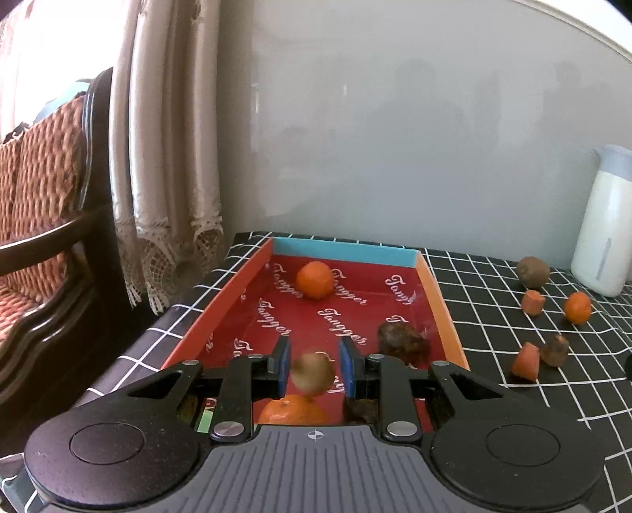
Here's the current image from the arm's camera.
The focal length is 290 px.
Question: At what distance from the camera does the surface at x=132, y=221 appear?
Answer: 448 mm

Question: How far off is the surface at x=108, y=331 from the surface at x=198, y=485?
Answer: 675 mm

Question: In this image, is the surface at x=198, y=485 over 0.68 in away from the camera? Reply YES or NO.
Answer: YES

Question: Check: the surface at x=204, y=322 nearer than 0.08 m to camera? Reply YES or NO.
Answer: NO

